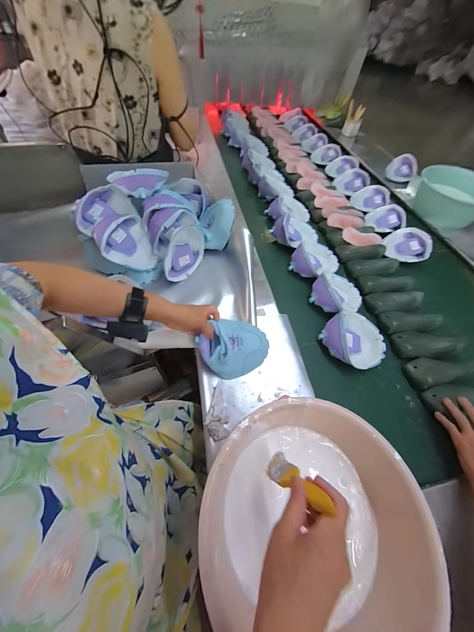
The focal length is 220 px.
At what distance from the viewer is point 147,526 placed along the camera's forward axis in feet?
0.801

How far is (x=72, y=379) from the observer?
219 mm

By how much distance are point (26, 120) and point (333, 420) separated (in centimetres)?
275.1

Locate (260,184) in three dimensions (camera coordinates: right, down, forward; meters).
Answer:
(0.107, -0.587, 0.994)

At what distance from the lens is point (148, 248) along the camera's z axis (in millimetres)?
651

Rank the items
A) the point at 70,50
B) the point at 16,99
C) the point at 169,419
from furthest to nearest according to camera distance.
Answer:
1. the point at 16,99
2. the point at 70,50
3. the point at 169,419

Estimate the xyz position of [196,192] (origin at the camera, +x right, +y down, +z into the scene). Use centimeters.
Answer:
(-13.0, -39.6, 71.8)

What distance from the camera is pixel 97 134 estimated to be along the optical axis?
74.3 centimetres

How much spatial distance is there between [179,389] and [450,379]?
0.670m

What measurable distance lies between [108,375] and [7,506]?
0.371 metres

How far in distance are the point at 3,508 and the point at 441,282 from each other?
41.98 inches

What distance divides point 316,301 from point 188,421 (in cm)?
46.7

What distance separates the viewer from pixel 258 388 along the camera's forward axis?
506 millimetres

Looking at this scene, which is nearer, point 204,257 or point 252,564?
point 252,564

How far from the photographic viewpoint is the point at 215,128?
1.574m

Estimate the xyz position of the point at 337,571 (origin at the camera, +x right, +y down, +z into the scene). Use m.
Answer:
(0.090, 0.227, 0.200)

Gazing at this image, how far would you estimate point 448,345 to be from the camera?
1.920ft

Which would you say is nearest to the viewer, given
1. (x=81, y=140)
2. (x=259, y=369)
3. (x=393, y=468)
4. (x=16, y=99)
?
(x=393, y=468)

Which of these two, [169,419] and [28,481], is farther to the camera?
[169,419]

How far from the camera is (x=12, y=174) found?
698 mm

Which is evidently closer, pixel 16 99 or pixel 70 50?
pixel 70 50

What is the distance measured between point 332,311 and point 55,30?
1047mm

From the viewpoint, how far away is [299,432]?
17.06 inches
